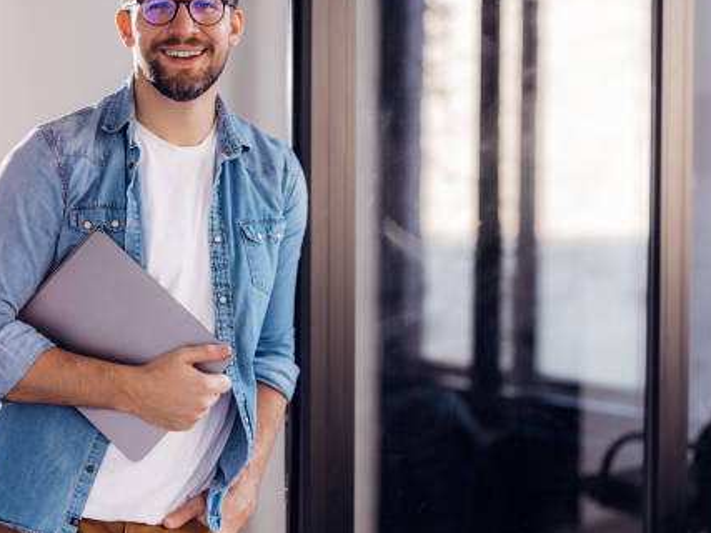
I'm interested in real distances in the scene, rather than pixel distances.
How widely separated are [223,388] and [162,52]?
0.42 metres

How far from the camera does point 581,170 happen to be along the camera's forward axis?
11.4ft

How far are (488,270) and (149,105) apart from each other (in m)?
2.40

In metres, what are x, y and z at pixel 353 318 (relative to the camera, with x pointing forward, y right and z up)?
(1.99, 0.00, -0.10)

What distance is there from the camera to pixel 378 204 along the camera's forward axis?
276cm

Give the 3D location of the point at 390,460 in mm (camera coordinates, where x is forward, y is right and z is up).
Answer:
(2929, 94, -524)

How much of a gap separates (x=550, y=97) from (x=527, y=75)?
121 millimetres

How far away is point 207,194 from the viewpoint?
1396 millimetres

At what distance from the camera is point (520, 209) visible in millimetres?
3578

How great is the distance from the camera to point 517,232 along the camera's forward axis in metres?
3.64

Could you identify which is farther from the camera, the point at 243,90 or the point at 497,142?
the point at 497,142

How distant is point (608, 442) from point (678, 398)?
879 mm

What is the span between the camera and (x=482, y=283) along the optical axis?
364cm

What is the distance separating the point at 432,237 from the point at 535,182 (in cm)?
42

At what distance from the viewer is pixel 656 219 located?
8.89ft

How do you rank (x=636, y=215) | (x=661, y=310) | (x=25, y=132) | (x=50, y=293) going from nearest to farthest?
(x=50, y=293) < (x=25, y=132) < (x=661, y=310) < (x=636, y=215)

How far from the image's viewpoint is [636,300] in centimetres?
362

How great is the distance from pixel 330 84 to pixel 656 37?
1.15 metres

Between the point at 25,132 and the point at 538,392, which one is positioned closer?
the point at 25,132

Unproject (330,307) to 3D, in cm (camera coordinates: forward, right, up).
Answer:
(195, -5, -7)

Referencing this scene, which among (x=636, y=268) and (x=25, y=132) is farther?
(x=636, y=268)

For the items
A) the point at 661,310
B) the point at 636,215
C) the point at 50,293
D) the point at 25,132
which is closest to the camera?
the point at 50,293

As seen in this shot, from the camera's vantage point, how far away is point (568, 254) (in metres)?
3.68
